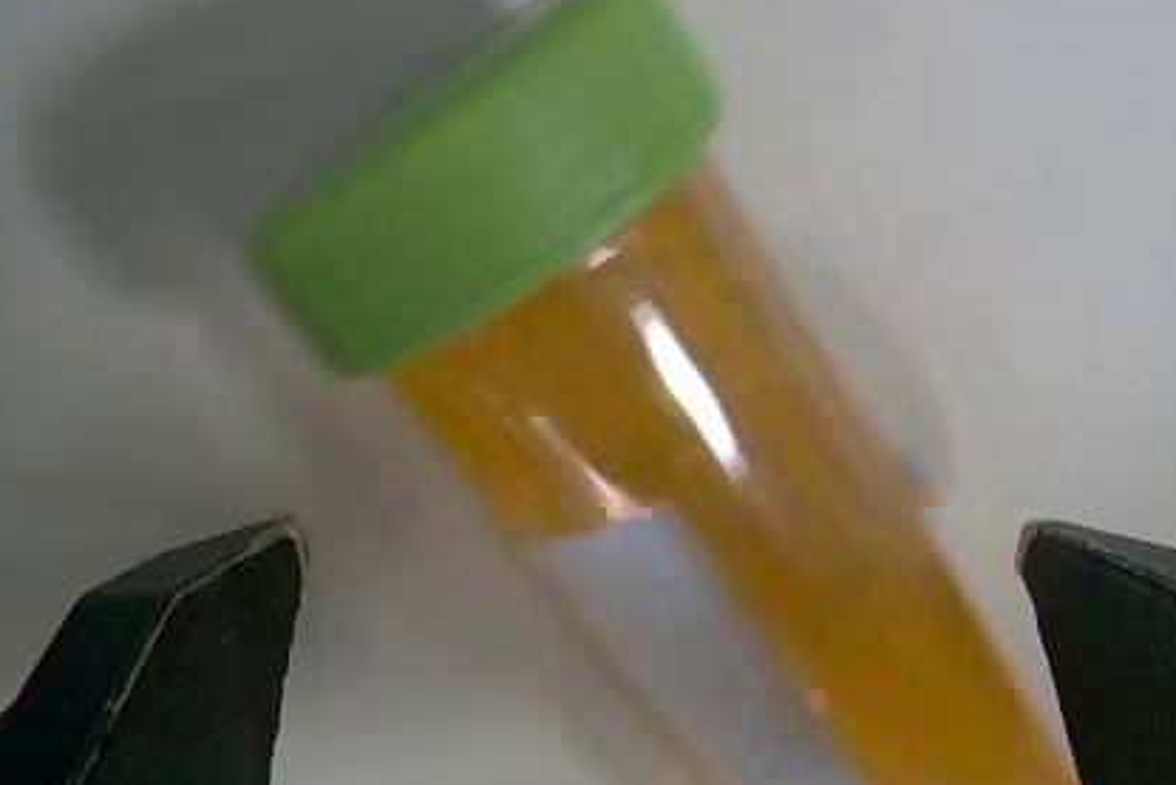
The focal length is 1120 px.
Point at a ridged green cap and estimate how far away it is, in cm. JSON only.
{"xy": [500, 171], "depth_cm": 7.3}
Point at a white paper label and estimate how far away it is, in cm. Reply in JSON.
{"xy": [633, 576], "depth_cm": 9.1}
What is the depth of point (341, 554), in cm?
10.9
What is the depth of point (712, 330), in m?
0.087
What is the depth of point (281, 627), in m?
0.098
